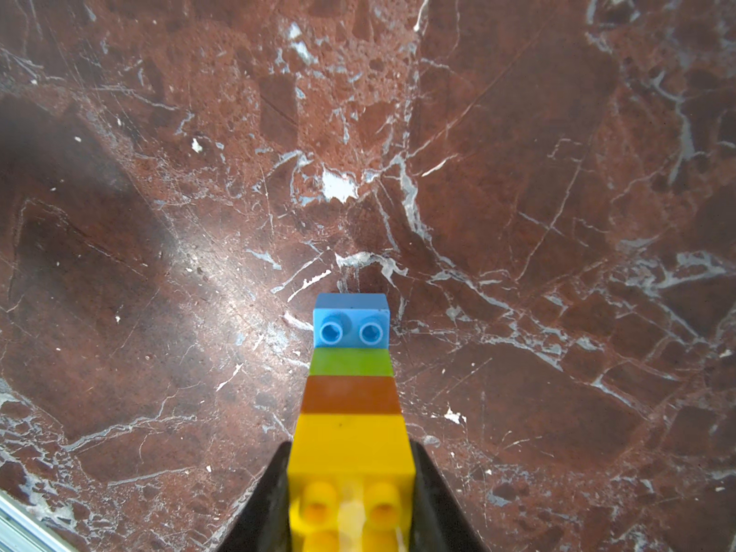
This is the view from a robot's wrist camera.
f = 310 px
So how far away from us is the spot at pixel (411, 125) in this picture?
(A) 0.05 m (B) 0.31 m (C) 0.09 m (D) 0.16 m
(D) 0.16 m
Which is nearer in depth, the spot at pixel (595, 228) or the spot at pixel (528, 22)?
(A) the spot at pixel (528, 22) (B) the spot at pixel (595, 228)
(A) the spot at pixel (528, 22)
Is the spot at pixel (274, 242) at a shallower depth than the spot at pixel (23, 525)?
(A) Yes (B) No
(A) Yes
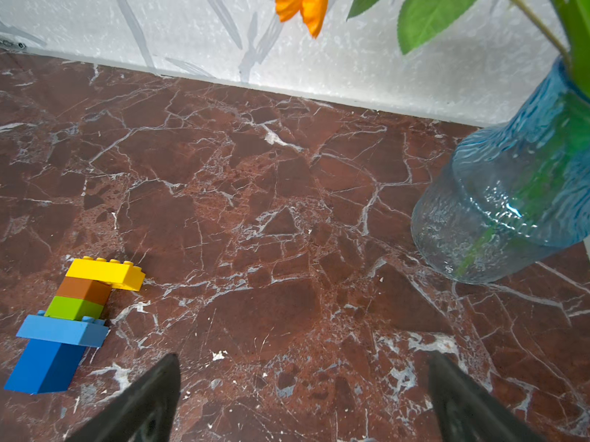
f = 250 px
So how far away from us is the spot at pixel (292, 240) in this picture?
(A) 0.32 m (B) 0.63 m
(A) 0.32 m
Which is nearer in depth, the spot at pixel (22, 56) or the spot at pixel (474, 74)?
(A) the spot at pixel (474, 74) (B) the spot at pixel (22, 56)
(A) the spot at pixel (474, 74)
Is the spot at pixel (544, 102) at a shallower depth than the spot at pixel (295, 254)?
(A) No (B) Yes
(B) Yes
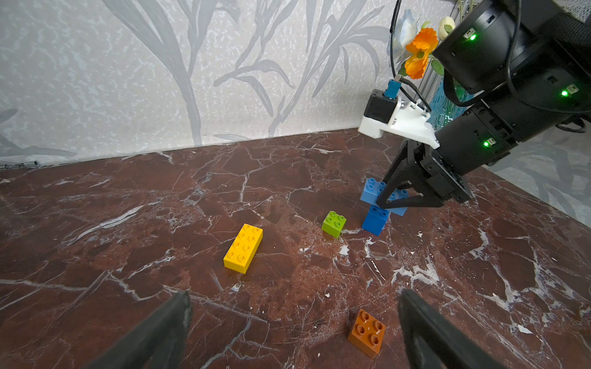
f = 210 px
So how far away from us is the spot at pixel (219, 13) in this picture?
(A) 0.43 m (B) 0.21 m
(A) 0.43 m
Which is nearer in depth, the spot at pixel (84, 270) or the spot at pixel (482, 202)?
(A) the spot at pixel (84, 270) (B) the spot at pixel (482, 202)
(A) the spot at pixel (84, 270)
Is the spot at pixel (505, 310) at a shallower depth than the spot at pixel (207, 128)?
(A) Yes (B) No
(A) Yes
